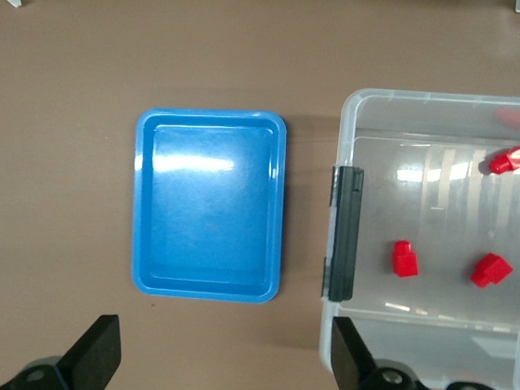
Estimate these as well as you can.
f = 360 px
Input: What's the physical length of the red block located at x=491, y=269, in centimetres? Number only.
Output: 5.8
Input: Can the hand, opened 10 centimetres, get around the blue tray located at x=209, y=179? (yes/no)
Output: no
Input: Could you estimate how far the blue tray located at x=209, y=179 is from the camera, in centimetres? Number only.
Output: 64.9
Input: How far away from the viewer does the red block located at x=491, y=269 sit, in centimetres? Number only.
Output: 57.9
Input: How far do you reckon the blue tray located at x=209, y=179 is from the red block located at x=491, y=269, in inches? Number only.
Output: 19.4
